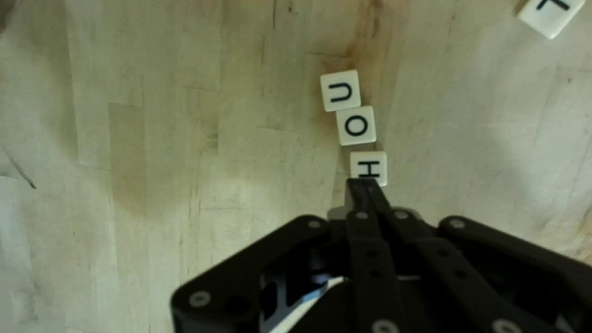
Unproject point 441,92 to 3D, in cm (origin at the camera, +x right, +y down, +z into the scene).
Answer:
(7.0, -3.7, 16.7)

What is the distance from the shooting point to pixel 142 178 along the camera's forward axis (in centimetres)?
21.1

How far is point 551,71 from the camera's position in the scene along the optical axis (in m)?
0.156

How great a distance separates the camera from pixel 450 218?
12.5 centimetres

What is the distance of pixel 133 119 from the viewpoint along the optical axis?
202 millimetres

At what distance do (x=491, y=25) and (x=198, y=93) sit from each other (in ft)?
0.495

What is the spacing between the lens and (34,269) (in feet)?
0.812

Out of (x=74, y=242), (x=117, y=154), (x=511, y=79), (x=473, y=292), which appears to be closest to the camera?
(x=473, y=292)

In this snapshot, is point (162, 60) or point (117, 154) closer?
point (162, 60)

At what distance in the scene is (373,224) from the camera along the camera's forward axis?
0.402ft

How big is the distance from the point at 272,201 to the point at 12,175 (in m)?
0.180

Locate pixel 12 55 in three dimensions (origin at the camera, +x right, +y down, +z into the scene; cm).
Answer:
(-17.3, -6.8, 20.5)

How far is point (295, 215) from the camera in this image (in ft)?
0.654

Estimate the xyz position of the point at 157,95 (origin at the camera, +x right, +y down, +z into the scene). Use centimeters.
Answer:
(-8.1, -4.2, 19.5)

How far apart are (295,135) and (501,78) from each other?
0.104 metres

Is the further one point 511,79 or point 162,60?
point 162,60

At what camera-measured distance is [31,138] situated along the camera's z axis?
218 mm

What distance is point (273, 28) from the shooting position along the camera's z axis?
0.571ft

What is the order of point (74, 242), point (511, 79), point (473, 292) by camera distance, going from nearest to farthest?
point (473, 292) < point (511, 79) < point (74, 242)

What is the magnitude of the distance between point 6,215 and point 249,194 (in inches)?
7.11

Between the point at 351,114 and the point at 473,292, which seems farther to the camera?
the point at 351,114

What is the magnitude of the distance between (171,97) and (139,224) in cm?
8.7

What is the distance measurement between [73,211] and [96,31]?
0.387ft
